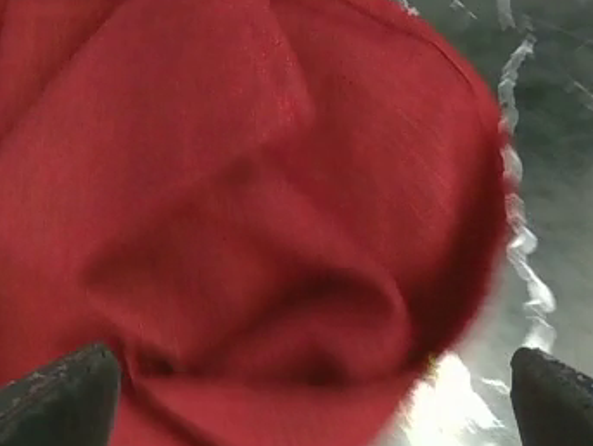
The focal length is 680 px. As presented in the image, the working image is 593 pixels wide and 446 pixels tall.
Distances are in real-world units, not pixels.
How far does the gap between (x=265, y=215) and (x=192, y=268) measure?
0.096 feet

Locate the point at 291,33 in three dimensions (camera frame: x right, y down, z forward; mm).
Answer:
(-1, -62, 226)

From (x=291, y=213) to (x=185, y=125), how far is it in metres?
0.040

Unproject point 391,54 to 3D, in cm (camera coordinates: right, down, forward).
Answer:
(3.2, -5.7, 23.1)

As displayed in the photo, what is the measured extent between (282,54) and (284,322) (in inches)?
3.10

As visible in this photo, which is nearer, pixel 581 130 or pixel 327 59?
pixel 327 59

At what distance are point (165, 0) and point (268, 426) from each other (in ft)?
0.423

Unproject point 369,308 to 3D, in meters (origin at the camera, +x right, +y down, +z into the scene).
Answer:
(0.022, 0.025, 0.198)

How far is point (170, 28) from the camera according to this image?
0.664 ft

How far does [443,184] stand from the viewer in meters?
0.233

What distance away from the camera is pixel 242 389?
20.1cm

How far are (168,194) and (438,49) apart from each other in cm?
10.8

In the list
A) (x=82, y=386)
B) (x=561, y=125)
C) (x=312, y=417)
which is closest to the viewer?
(x=82, y=386)

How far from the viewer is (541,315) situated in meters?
0.254

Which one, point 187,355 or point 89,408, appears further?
point 187,355

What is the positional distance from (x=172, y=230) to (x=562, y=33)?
0.524ft

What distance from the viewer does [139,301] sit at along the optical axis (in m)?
0.213

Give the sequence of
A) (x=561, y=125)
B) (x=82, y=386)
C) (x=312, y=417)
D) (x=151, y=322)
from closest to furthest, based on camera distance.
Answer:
(x=82, y=386) → (x=312, y=417) → (x=151, y=322) → (x=561, y=125)

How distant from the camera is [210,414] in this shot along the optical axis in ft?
0.669

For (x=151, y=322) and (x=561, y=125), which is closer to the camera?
(x=151, y=322)

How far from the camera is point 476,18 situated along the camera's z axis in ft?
0.815

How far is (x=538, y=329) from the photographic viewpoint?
0.835 feet

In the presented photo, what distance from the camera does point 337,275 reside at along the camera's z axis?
0.665 ft
